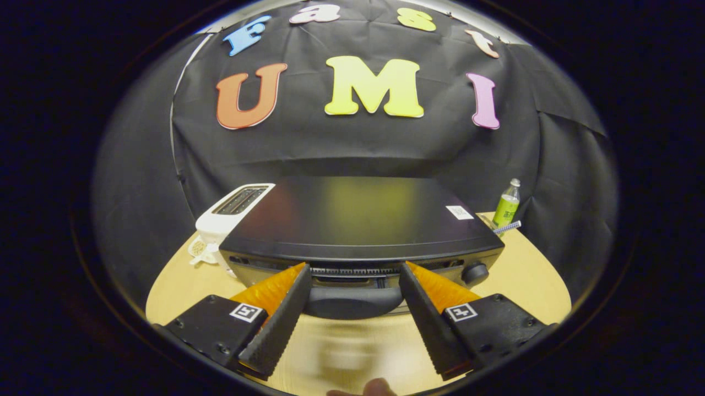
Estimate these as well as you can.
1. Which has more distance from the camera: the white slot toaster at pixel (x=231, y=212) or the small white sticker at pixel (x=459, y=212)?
the white slot toaster
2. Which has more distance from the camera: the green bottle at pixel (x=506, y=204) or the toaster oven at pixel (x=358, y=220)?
the green bottle
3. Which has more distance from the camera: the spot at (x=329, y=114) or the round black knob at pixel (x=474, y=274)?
the spot at (x=329, y=114)
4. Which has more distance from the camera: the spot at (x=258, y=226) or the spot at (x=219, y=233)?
the spot at (x=219, y=233)
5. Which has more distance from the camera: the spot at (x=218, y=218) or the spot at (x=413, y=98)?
the spot at (x=413, y=98)
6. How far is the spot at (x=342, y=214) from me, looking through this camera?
about 19.8 centimeters
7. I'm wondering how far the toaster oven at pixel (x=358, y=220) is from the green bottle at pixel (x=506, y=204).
about 41.8 centimeters
